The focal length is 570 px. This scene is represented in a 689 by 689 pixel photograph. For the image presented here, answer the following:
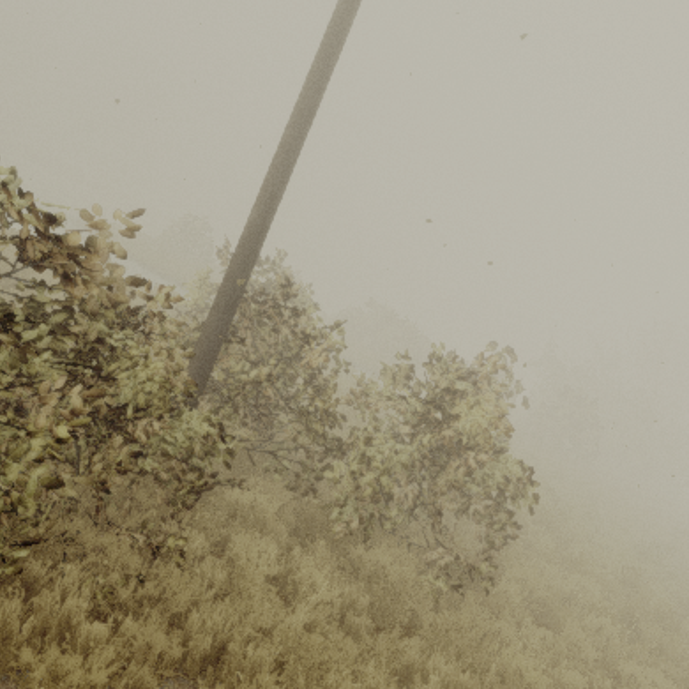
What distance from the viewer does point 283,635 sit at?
4157 mm

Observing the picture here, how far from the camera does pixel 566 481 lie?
64.2ft

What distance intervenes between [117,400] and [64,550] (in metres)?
1.19

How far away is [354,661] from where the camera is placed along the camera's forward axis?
4473 mm

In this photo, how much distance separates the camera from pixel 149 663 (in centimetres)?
361

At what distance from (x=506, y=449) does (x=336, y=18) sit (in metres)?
5.69

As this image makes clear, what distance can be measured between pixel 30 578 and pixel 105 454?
99cm

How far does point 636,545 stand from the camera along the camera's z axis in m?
13.7

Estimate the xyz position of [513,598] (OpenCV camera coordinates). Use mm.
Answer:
(2205, 3314, 6855)

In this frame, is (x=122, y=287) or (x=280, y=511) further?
(x=280, y=511)

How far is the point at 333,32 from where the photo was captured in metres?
7.02

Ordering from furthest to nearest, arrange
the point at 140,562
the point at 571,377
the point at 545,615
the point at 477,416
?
1. the point at 571,377
2. the point at 545,615
3. the point at 477,416
4. the point at 140,562

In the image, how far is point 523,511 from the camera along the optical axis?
37.5ft

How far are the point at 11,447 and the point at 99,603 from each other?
1.31m

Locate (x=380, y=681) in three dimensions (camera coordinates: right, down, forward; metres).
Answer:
(0.29, 2.63, 4.15)

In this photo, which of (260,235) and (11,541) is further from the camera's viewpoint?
(260,235)

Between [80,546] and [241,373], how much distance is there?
3.08 m

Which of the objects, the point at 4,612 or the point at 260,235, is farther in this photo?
the point at 260,235

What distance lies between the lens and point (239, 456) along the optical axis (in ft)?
24.7

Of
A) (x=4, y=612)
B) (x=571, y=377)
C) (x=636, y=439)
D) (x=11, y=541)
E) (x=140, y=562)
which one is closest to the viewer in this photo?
(x=4, y=612)

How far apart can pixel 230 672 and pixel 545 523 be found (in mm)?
10042
